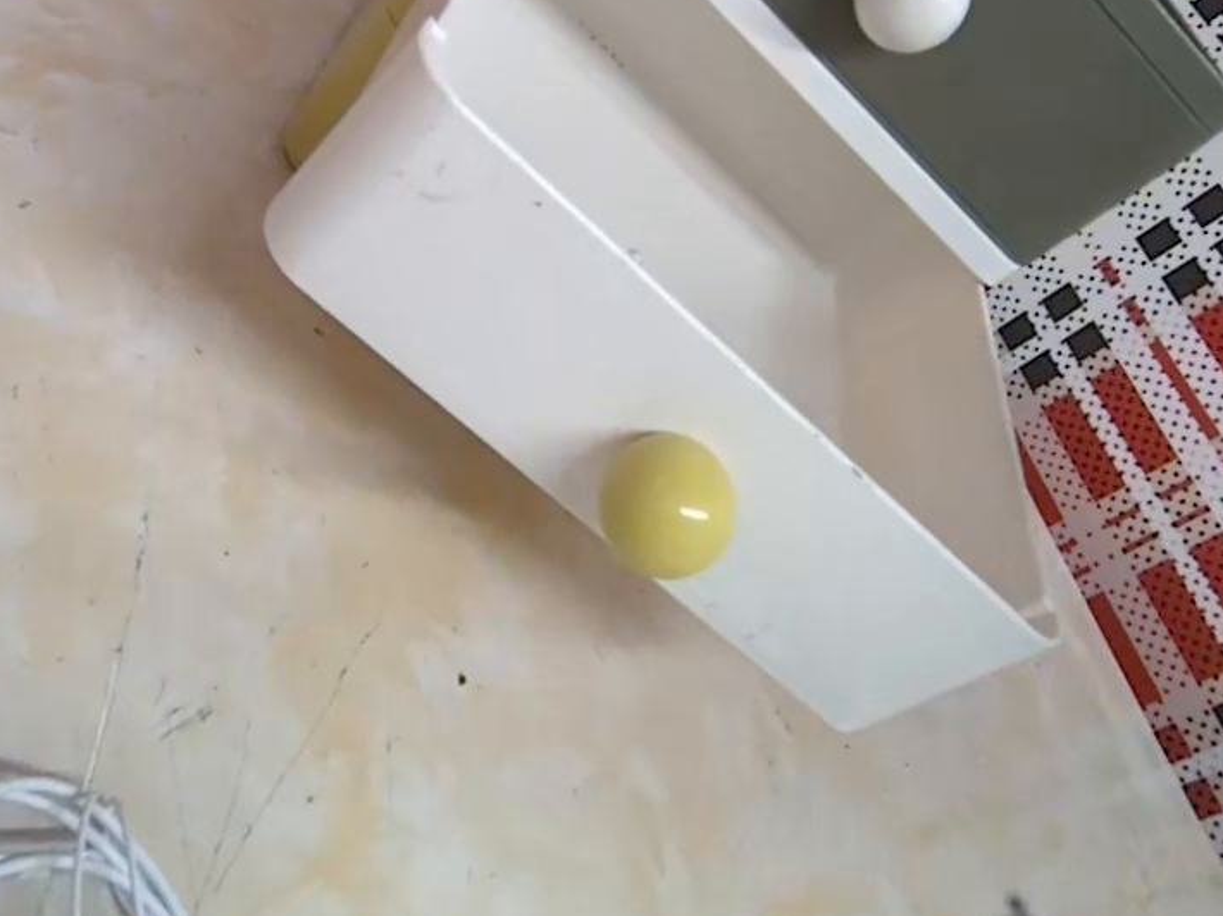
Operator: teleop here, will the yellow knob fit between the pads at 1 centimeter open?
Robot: no
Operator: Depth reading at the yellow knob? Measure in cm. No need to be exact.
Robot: 24 centimeters
